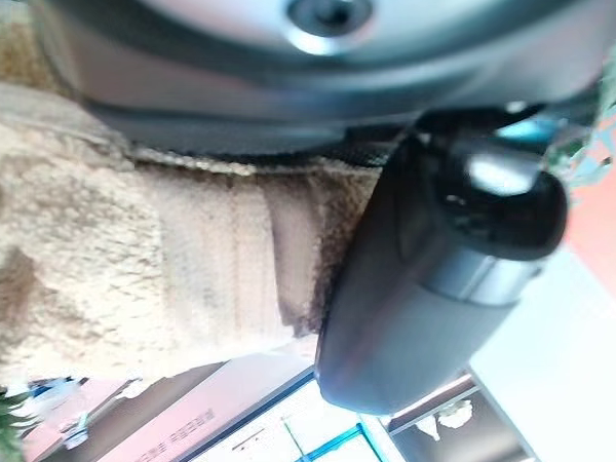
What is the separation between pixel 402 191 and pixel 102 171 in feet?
0.228

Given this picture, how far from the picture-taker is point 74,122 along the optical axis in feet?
0.238

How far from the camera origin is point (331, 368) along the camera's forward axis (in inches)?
3.34

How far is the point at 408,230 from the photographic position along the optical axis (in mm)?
62

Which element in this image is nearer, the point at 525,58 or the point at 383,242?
the point at 525,58

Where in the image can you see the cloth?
(103, 258)

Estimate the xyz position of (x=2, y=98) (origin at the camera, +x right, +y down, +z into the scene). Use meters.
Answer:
(-0.064, -0.028, 0.069)

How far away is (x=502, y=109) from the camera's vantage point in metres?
0.052

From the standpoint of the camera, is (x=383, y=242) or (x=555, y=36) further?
(x=383, y=242)

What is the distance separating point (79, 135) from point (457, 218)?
3.28 inches

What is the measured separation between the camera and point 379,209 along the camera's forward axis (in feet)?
0.227

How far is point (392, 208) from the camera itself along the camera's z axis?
0.215 ft

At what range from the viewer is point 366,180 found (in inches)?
3.21

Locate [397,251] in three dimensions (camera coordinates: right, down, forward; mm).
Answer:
(19, 4, 65)

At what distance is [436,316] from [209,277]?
5.7cm

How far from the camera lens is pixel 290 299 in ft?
0.295

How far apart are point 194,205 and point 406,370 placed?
0.212 ft

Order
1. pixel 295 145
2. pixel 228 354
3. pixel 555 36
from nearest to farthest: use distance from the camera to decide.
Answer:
pixel 555 36, pixel 295 145, pixel 228 354
